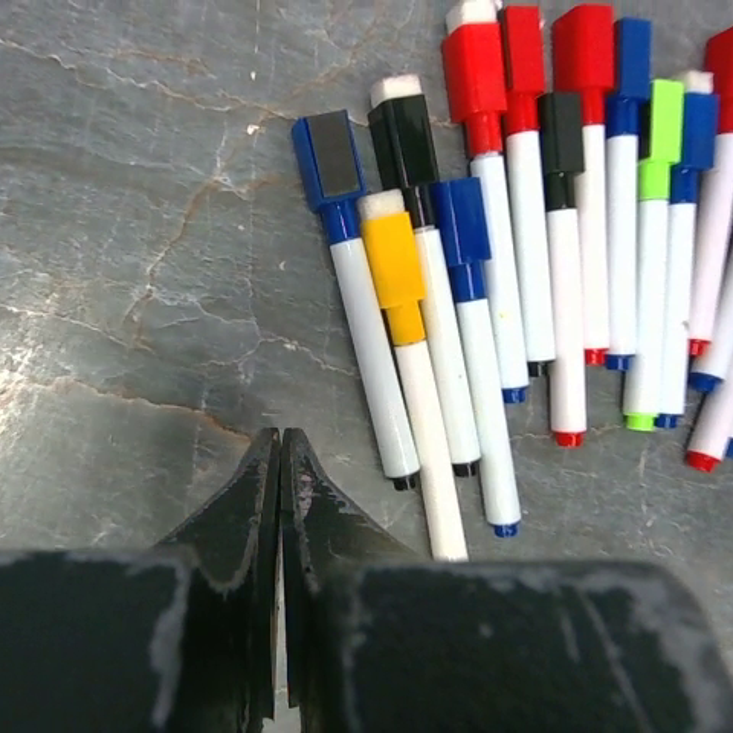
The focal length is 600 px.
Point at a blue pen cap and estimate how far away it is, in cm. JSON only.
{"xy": [330, 167], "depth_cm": 15.3}
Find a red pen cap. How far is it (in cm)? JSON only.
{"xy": [584, 31], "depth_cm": 17.0}
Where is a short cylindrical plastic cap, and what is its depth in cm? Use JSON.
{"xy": [700, 461], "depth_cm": 19.4}
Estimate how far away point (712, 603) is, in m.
0.21
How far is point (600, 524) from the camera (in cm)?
19.3
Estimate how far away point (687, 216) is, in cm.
18.5
